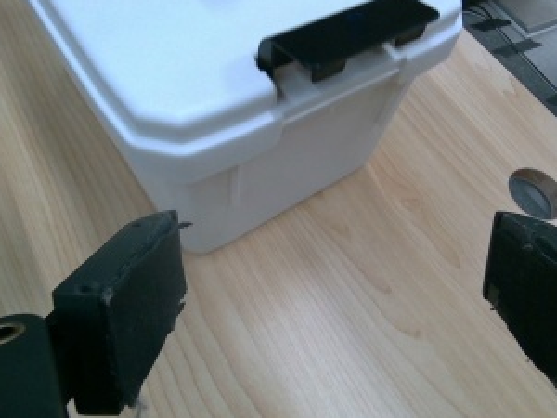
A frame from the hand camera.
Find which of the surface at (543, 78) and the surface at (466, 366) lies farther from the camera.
The surface at (543, 78), I'd say.

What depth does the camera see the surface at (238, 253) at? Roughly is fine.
Roughly 27cm from the viewpoint.

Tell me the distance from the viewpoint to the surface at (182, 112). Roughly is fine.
The surface at (182, 112) sits about 14cm away.

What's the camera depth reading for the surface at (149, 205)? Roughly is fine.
The camera is 28cm from the surface at (149, 205).

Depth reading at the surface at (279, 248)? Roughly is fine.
Maybe 28cm.

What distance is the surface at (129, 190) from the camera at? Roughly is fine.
Roughly 29cm from the viewpoint.

